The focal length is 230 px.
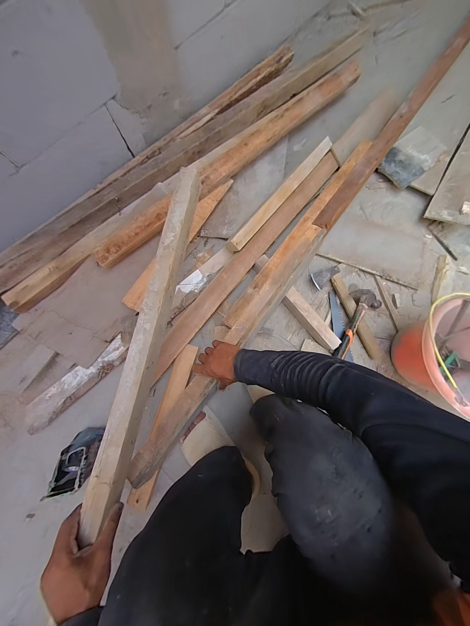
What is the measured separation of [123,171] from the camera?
726mm

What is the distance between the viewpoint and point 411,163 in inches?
31.69

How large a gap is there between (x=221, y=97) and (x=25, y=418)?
1.21 m

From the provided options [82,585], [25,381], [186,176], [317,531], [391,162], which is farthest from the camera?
[391,162]

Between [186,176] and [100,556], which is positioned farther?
[186,176]

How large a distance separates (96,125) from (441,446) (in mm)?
925

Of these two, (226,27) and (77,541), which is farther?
(226,27)

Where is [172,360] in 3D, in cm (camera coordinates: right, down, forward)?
(-18.3, 14.0, 67.3)

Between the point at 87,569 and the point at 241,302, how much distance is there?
0.56m

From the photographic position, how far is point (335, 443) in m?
0.23

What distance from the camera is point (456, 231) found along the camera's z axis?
773 millimetres

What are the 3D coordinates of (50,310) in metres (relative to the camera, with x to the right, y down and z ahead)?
(-0.521, -0.008, 0.644)

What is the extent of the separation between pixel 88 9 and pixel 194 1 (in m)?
0.30

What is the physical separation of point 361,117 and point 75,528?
4.195 feet

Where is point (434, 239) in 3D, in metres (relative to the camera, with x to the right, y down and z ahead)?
(0.677, -0.250, 0.774)

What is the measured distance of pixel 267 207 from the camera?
0.71m

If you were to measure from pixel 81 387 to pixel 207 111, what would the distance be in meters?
0.98

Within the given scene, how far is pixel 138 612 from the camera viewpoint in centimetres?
20.1

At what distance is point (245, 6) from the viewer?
2.231 ft

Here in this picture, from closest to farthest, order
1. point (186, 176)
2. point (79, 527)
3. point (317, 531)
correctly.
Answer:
point (317, 531) < point (79, 527) < point (186, 176)

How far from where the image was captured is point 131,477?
51.3 cm

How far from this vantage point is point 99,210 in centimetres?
66.5

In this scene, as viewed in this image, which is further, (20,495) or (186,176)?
(20,495)
